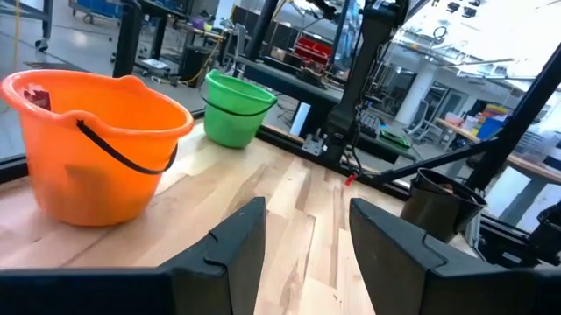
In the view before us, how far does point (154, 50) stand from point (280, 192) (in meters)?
5.14

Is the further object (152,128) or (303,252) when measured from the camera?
(303,252)

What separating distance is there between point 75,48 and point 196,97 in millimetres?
1673

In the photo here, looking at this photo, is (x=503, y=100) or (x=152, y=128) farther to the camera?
(x=503, y=100)

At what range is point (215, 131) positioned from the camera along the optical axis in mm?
632

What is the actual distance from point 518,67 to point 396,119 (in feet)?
6.78

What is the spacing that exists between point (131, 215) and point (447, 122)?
12.961 feet

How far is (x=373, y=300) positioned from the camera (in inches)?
3.38

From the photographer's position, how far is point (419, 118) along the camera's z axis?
537.3 cm

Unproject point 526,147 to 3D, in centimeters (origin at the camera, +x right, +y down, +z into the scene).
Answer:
(182.7, -9.9, 210.8)

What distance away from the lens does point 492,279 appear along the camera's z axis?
0.04 meters

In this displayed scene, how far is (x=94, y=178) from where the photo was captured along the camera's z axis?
0.860ft

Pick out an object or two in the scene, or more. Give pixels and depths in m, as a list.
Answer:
- orange bucket (96,150): 0.244 m

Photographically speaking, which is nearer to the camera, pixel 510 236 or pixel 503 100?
pixel 510 236

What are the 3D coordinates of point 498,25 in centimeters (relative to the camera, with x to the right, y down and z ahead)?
(359.5, -225.4, 468.7)

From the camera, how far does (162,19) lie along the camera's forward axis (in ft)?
14.82

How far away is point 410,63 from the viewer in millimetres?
5264

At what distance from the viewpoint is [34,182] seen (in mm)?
273
